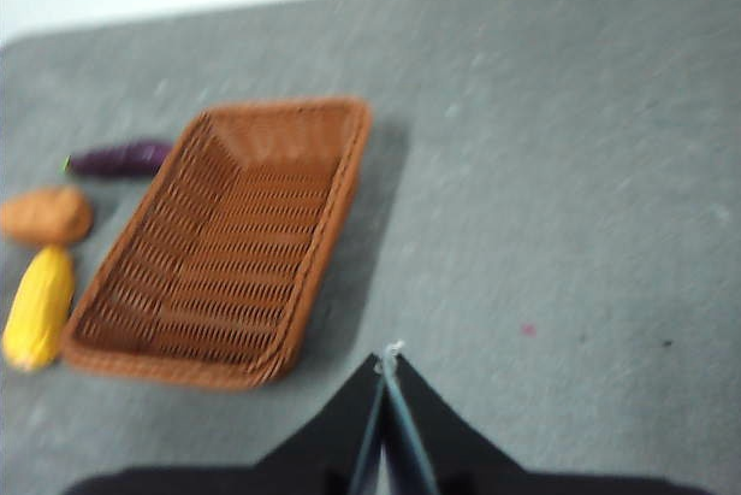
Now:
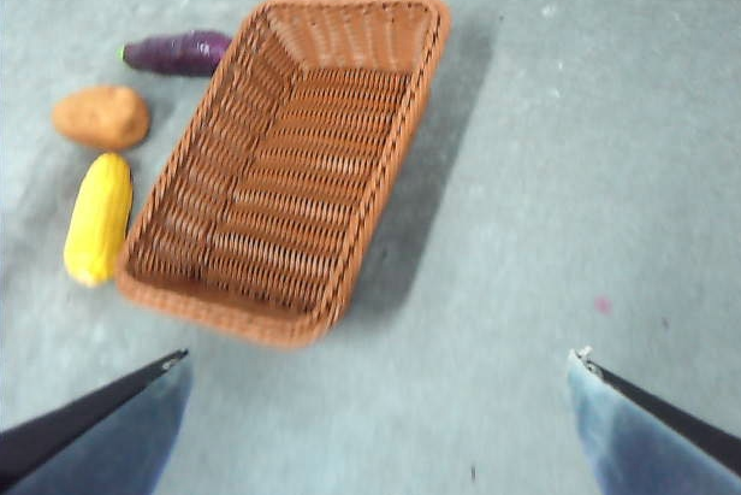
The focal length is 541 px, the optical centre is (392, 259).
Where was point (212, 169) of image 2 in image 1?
[158, 250]
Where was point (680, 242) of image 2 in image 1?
[584, 272]
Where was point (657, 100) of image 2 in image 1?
[548, 168]
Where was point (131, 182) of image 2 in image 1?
[73, 273]
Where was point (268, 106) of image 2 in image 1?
[211, 196]
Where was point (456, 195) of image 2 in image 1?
[391, 254]
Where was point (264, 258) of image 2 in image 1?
[211, 326]
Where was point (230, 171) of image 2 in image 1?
[175, 252]
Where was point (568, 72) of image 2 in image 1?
[474, 153]
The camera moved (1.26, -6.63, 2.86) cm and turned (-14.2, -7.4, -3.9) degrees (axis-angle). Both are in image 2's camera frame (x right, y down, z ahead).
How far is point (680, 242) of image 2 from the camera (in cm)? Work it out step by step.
Match in image 1: (584, 272)
Lens distortion: small
Without the rotation = (584, 272) rotated by (14.2, 7.4, 3.9) degrees = (676, 149)
Parallax in y = 149 − 242 = -93 px
Pixels from centre = 149 − 259 = -110 px
Depth = (focal length × move down − pixels from centre × move ahead) ÷ parallax = (541 × (-6.63) − (-110) × 2.86) ÷ (-93) = (-3586.83 − (-314.6)) ÷ (-93) = -3272.23 ÷ (-93) = 35.2 cm
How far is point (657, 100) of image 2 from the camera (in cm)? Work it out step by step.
Match in image 1: (548, 168)
Lens distortion: small
Without the rotation = (548, 168) rotated by (14.2, 7.4, 3.9) degrees = (655, 27)
Parallax in y = 27 − 100 = -73 px
Pixels from centre = 27 − 259 = -232 px
Depth = (focal length × move down − pixels from centre × move ahead) ÷ parallax = (541 × (-6.63) − (-232) × 2.86) ÷ (-73) = (-3586.83 − (-663.52)) ÷ (-73) = -2923.31 ÷ (-73) = 40.0 cm
